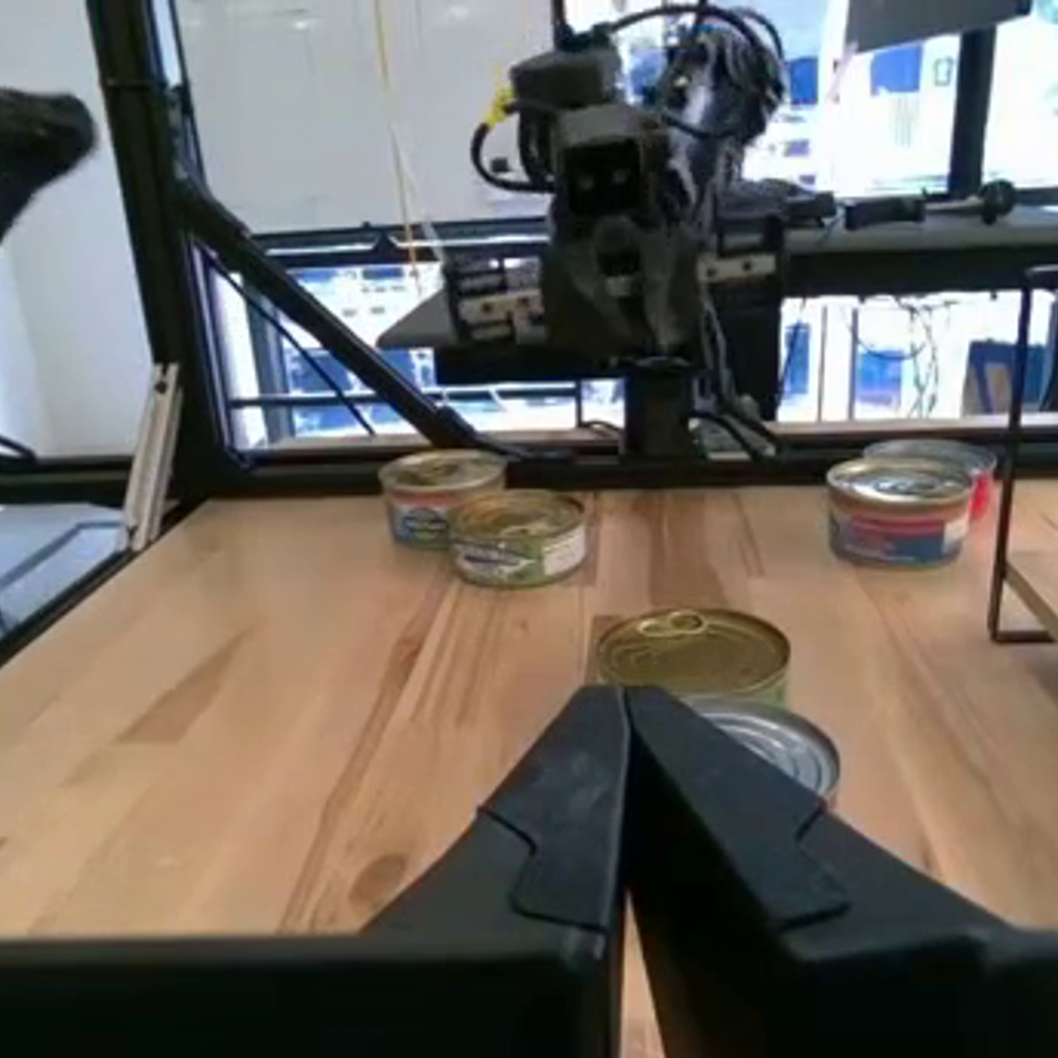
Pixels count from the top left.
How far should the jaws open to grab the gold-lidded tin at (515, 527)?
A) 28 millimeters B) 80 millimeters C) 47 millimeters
B) 80 millimeters
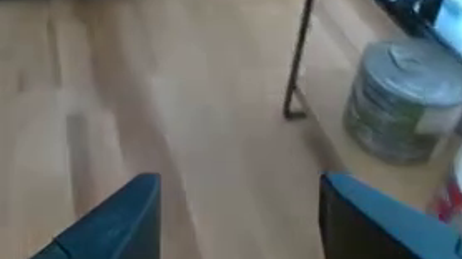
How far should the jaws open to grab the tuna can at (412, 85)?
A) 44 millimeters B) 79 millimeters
B) 79 millimeters
